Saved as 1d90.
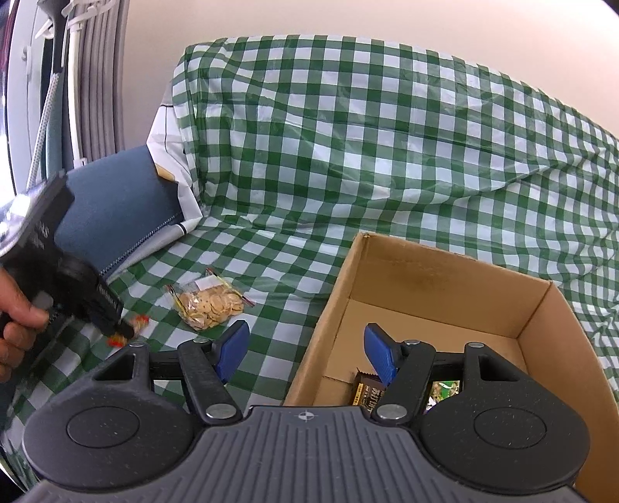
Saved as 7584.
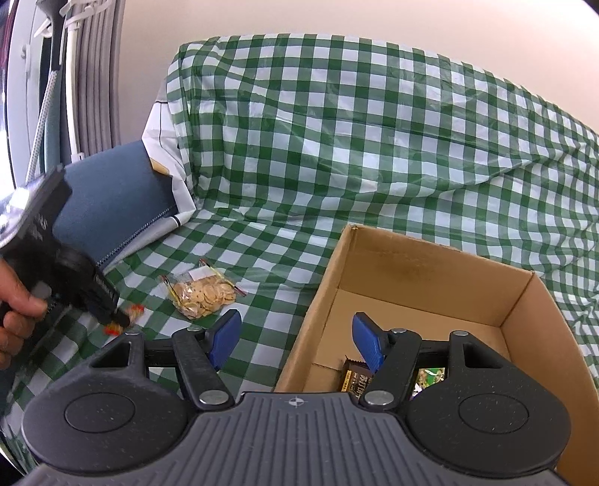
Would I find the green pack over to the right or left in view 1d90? right
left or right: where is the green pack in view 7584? right
